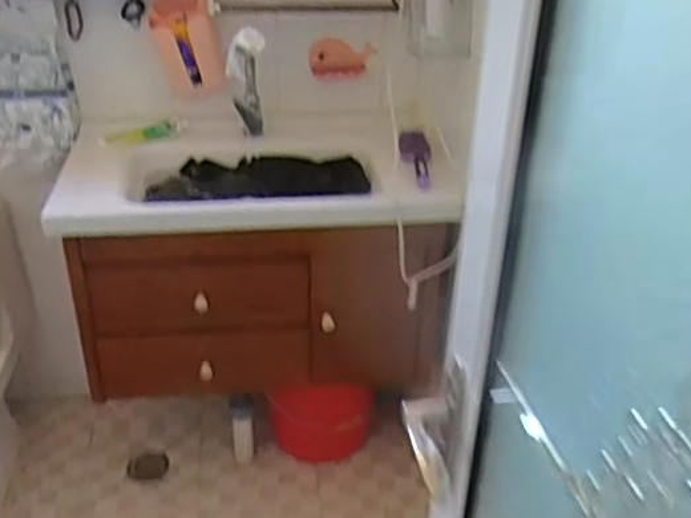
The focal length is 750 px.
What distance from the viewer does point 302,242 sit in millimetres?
1497

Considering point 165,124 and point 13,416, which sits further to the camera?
point 13,416

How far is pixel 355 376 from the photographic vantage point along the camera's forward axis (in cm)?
163.9

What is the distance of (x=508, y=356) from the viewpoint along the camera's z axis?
687 millimetres

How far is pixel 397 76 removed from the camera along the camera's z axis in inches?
69.42

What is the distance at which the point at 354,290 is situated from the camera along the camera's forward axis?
1.537 meters

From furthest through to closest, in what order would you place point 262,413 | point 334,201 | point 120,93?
point 262,413 → point 120,93 → point 334,201

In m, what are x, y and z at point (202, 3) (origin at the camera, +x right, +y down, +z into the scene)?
(-0.301, -0.540, 1.571)

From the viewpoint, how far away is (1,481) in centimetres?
181.3

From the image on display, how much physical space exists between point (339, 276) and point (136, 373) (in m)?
0.490

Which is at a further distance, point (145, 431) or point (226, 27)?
point (145, 431)

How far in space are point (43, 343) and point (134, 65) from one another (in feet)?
2.627

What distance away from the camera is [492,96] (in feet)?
2.037

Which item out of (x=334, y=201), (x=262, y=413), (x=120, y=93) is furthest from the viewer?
(x=262, y=413)

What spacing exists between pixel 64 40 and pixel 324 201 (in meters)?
0.663

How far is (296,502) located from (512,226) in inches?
52.50

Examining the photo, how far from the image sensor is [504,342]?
0.688 m

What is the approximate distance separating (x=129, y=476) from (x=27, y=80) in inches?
38.76

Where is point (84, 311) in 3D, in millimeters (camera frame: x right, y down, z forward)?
(-526, 106, 1494)

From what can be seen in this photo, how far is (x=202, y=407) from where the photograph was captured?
2.057m

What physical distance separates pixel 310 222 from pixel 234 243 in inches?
6.26

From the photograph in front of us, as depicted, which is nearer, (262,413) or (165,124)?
(165,124)

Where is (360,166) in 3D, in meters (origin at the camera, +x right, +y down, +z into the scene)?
(0.034, -0.207, 1.680)
